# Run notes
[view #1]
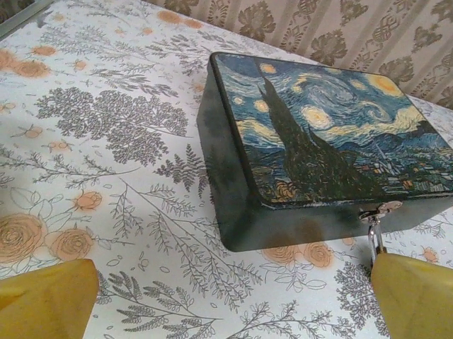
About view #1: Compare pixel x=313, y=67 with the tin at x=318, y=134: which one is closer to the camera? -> tin at x=318, y=134
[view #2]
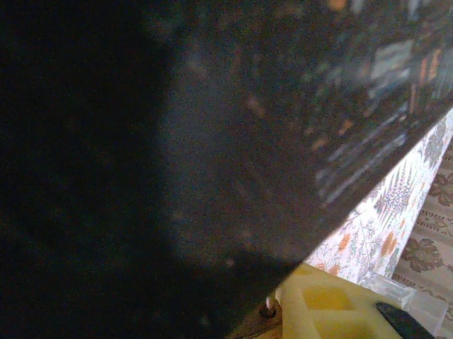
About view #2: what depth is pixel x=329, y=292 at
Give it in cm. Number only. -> 7.0
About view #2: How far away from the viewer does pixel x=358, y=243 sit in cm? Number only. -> 31.9
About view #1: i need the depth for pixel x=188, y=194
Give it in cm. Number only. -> 26.7
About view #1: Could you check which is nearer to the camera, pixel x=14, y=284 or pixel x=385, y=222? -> pixel x=14, y=284
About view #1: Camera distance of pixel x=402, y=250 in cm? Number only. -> 29.8
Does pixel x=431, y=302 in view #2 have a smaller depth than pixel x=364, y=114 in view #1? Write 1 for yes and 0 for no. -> 0
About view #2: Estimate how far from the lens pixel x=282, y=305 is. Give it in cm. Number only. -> 6.3
